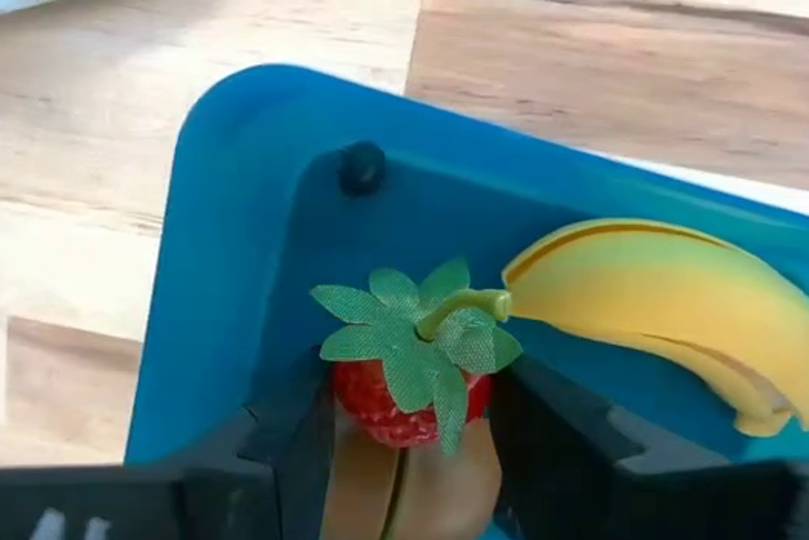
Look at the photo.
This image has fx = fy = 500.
Which way the banana moves to reach the red berry, left or right in the image: left.
Looking at the image, the banana is positioned relative to the red berry in this vertical direction: up.
